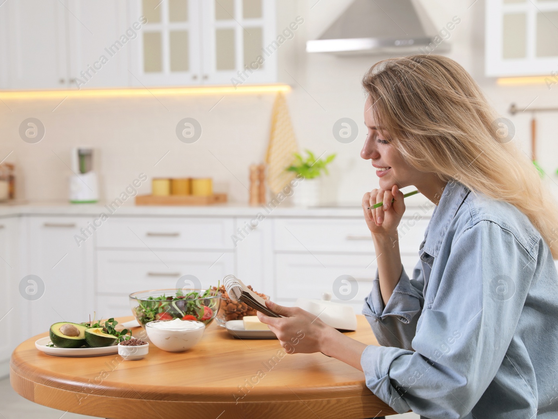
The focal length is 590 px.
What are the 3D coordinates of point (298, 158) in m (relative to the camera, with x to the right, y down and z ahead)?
(0.12, -0.30, 3.43)

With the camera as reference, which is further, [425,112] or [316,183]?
[316,183]

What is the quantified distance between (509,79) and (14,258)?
2973 mm

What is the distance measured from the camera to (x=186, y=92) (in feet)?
12.1

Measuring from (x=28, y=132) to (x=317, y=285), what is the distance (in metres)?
2.28

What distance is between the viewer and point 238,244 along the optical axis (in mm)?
3123

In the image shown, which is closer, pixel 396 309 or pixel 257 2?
pixel 396 309

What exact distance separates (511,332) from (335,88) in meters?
2.73

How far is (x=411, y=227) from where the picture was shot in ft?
9.71

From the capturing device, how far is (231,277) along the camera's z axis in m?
1.19

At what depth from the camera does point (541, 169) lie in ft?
10.9

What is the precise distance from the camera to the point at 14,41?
3479 millimetres

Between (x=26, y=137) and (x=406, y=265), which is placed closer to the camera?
(x=406, y=265)

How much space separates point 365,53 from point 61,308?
2.29 m

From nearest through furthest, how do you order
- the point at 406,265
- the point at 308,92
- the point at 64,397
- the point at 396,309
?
the point at 64,397 < the point at 396,309 < the point at 406,265 < the point at 308,92

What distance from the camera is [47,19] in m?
3.45

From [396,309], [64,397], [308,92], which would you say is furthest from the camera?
[308,92]

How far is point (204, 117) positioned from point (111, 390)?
9.37ft

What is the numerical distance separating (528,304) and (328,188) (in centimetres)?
256

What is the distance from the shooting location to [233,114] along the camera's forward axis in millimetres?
3679

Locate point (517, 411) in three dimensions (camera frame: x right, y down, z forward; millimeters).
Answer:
(410, 346, 1017)

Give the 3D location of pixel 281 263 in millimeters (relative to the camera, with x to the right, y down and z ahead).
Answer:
(12, 284, 3085)

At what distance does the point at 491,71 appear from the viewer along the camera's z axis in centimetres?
307
